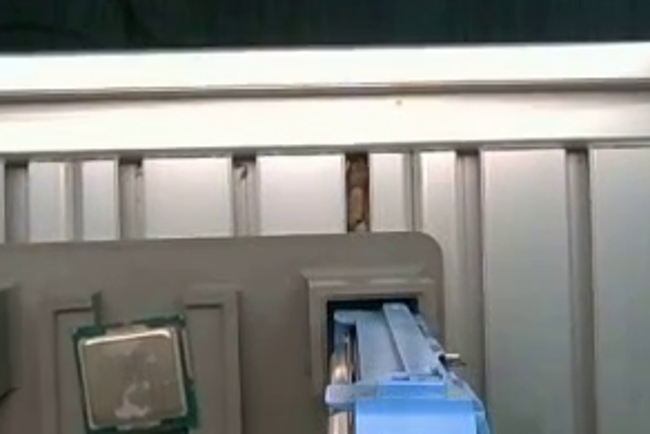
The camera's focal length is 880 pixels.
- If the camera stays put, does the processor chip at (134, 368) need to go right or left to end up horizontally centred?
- Right.
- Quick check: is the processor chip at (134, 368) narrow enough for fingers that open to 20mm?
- No.
